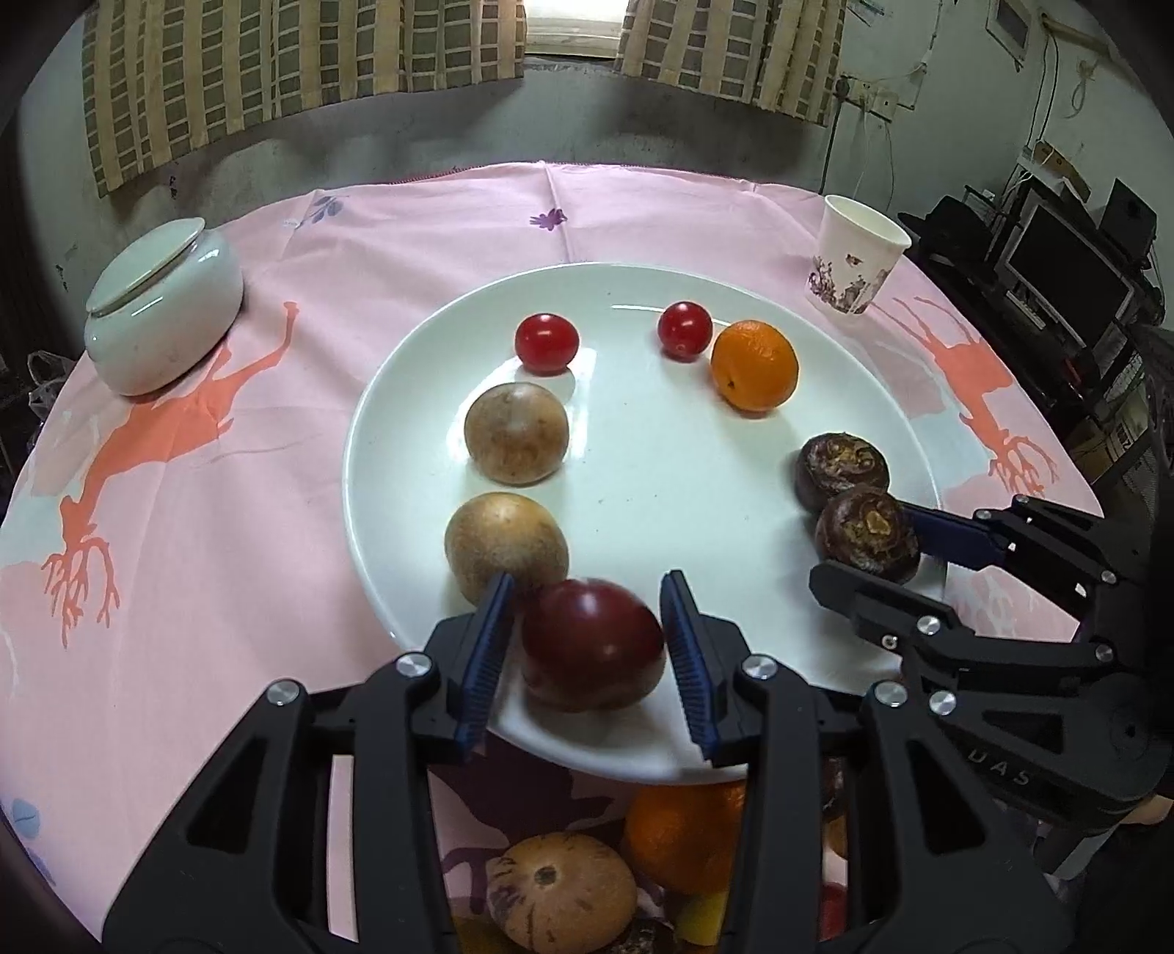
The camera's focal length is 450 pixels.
Where is the paper cup located with respect to the camera? Answer as x, y, z in inches, with axes x right, y forward, z up.
Answer:
(7.4, 9.4, 6.0)
